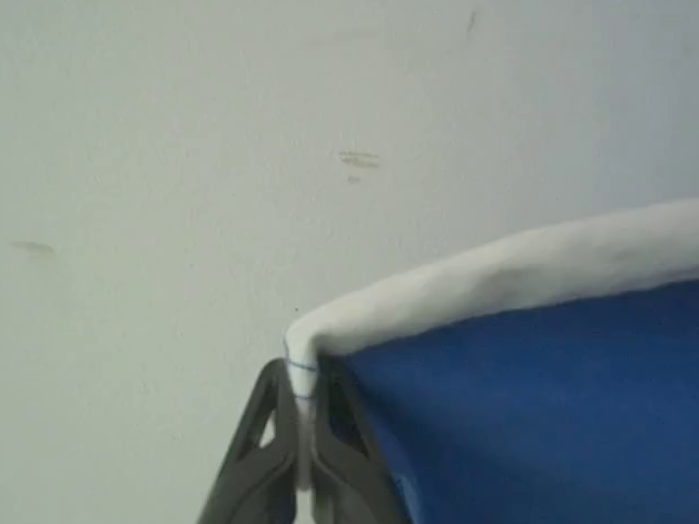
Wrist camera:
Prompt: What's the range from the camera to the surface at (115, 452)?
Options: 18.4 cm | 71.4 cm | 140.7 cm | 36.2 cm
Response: 18.4 cm

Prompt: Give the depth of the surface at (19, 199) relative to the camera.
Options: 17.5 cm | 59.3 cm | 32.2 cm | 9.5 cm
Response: 17.5 cm

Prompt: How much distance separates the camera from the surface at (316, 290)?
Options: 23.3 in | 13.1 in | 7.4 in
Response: 7.4 in

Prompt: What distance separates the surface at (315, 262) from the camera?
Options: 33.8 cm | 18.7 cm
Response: 18.7 cm

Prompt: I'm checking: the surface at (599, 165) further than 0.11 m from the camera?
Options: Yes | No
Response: Yes

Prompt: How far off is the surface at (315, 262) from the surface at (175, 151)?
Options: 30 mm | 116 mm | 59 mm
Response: 59 mm

